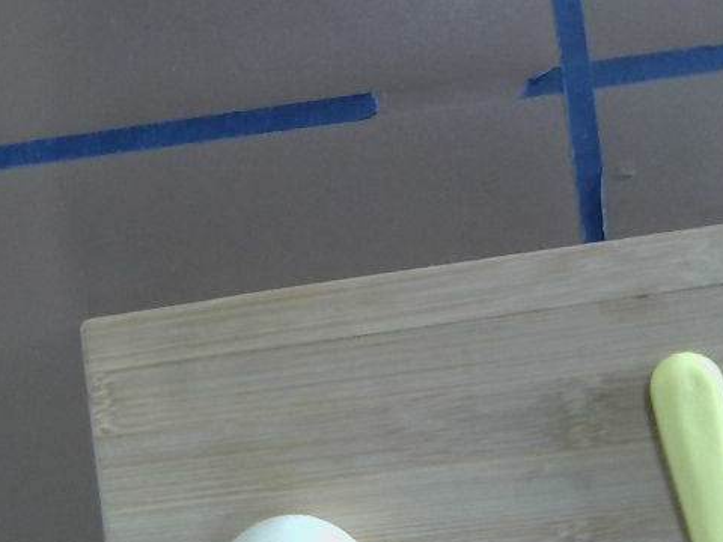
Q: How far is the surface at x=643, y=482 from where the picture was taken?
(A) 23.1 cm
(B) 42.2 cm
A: (A)
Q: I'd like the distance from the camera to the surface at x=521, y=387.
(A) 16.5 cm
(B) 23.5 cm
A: (B)
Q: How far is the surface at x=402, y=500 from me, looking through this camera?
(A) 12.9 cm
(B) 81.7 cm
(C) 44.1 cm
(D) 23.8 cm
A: (D)
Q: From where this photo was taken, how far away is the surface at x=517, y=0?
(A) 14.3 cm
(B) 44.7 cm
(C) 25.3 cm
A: (C)
